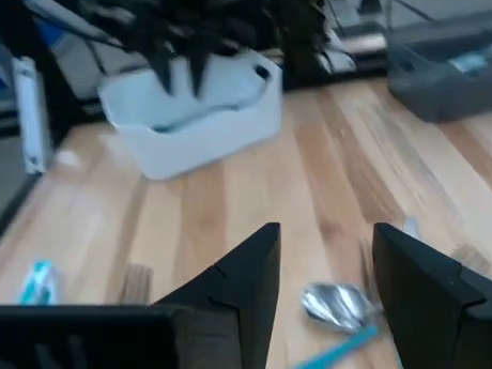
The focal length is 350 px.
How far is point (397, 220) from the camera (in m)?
0.32
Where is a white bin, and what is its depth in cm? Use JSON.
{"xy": [197, 142], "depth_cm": 41.0}
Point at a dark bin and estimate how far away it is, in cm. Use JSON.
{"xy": [473, 62], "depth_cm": 40.9}
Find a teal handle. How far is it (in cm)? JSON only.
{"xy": [341, 349], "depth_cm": 23.7}
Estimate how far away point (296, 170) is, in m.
0.40
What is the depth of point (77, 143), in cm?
49.2
